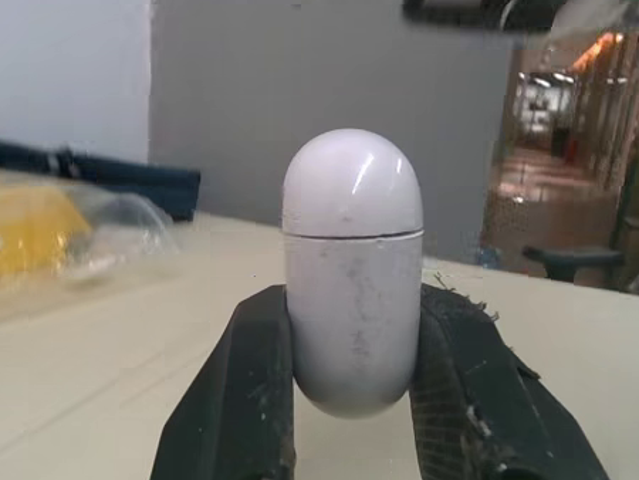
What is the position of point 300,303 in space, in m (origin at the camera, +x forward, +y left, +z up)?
(0.081, 0.003, -0.009)

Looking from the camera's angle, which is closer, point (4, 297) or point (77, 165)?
point (4, 297)

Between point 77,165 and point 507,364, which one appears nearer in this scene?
point 507,364

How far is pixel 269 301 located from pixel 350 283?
1.5cm

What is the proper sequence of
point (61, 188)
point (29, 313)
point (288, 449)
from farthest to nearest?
1. point (61, 188)
2. point (29, 313)
3. point (288, 449)

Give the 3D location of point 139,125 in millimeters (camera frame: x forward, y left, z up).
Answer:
(894, 293, 185)

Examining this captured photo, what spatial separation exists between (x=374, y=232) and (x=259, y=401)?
1.07 inches

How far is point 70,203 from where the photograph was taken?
51.7cm

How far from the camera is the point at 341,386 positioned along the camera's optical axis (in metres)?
0.079

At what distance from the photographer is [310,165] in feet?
0.263

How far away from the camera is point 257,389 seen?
0.066 m

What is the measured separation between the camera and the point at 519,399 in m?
0.066

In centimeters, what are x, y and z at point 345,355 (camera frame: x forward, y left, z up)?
(7.8, -0.4, -1.6)

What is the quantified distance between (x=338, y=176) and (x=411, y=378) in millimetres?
32

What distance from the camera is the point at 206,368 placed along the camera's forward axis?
7.2cm

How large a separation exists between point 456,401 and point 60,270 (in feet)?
1.461

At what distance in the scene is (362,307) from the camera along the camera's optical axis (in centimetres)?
7.7

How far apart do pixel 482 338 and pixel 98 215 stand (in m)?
0.500

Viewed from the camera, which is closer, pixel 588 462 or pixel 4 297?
pixel 588 462

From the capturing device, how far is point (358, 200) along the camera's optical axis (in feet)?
0.249

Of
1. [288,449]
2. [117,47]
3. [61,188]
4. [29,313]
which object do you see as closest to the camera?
[288,449]

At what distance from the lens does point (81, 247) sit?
0.484 metres
